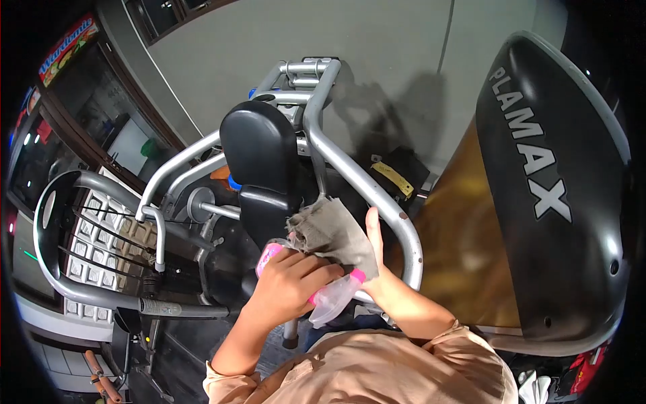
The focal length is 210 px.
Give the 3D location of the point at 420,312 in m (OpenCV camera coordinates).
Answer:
(0.175, 0.176, 0.304)

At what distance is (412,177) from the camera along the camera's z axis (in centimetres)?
122.0

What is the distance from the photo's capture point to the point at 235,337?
10.57 inches

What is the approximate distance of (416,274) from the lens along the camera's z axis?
0.404 meters

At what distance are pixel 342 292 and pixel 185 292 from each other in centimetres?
138.7

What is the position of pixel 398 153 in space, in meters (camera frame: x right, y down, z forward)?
(0.474, -0.361, 1.171)

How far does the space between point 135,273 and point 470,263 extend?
174.7 cm

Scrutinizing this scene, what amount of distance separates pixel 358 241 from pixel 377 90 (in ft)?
3.308

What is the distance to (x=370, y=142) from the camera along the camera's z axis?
131.2 centimetres

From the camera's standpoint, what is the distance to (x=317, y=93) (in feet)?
1.998

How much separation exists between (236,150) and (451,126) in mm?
1069

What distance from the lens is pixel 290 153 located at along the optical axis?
0.549m

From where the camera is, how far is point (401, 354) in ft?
0.841

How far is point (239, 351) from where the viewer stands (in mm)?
264

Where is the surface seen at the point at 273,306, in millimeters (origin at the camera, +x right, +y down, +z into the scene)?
(-60, 119, 237)

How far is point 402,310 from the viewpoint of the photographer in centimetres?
31.3
